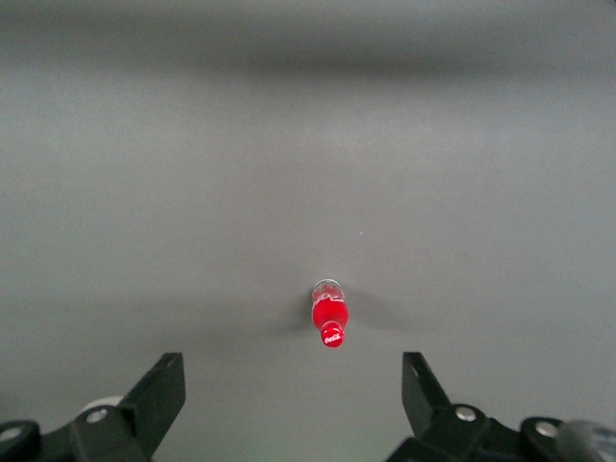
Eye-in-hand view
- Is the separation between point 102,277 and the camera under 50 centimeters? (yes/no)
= no
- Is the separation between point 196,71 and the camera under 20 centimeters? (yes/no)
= no
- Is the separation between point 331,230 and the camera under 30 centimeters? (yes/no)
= no
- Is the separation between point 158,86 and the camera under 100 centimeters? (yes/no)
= yes
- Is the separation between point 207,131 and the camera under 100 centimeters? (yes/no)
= yes
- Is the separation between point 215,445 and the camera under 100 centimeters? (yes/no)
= yes
